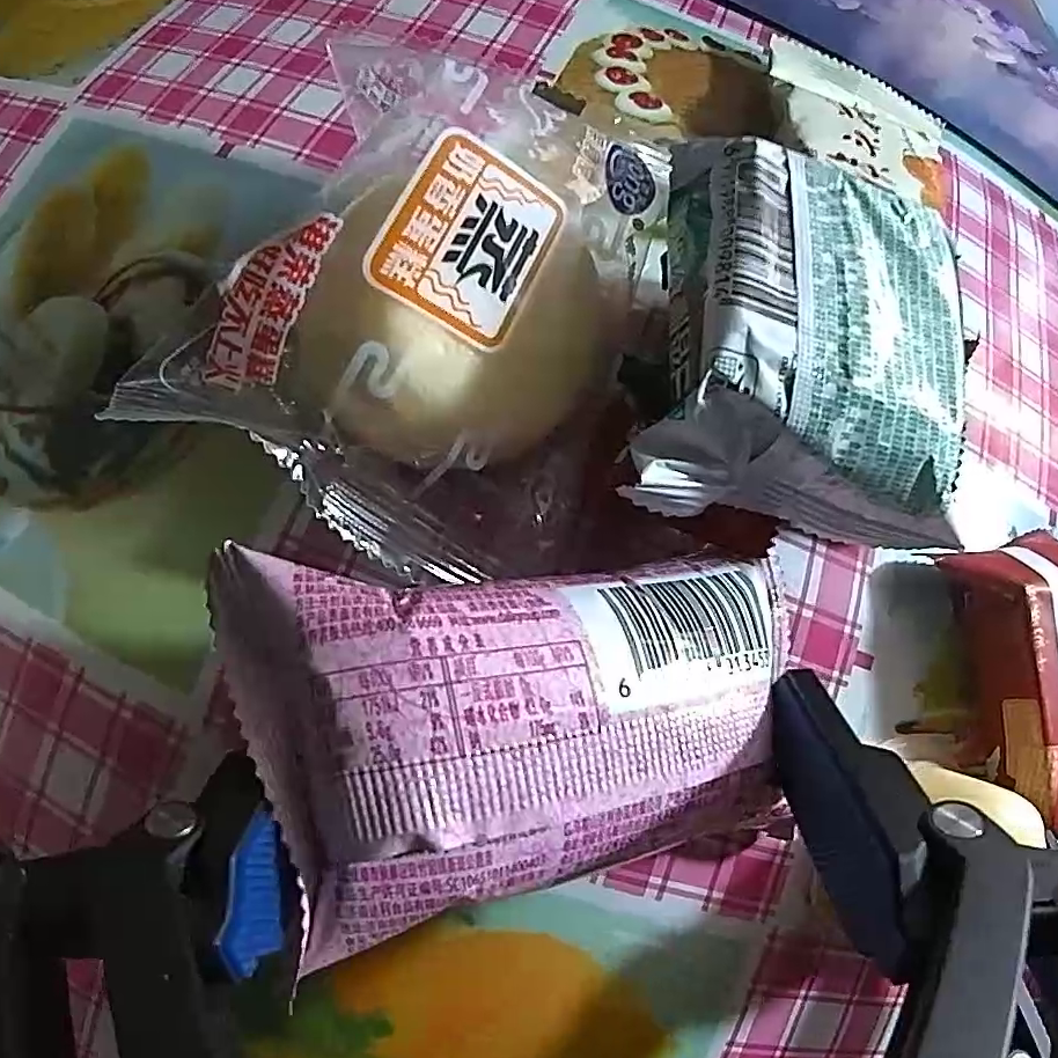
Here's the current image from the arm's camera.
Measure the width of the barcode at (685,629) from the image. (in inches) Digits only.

0.5

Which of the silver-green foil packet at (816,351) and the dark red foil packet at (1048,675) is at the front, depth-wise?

silver-green foil packet

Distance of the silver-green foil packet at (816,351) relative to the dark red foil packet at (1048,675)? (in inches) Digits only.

3.8

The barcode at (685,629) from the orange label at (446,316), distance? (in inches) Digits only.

2.4

